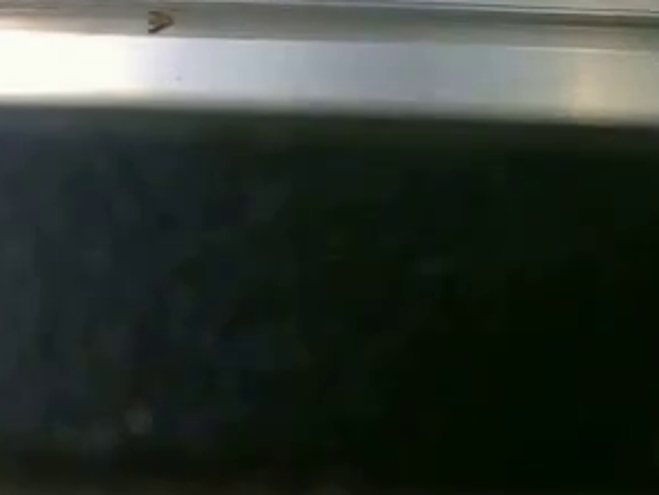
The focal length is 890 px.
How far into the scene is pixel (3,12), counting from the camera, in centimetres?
Approximately 20.0 cm
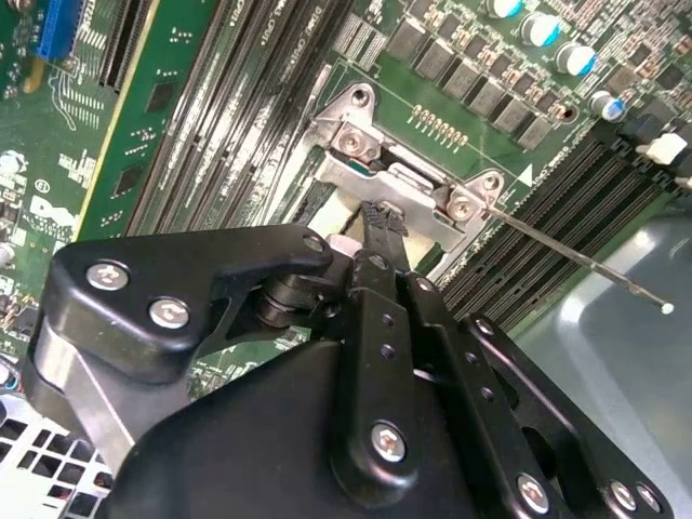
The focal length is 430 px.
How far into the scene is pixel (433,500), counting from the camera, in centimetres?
Approximately 6.4 cm
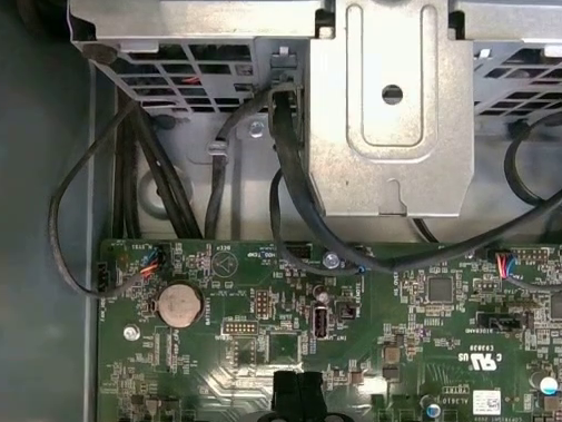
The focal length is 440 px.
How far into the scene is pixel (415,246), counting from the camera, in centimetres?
Approximately 21.0 cm
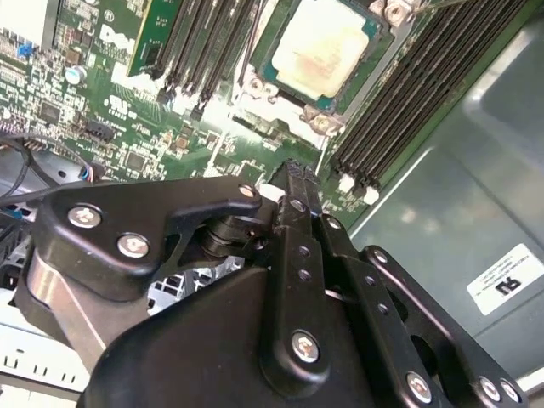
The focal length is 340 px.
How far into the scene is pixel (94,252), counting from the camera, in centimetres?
Approximately 6.3 cm
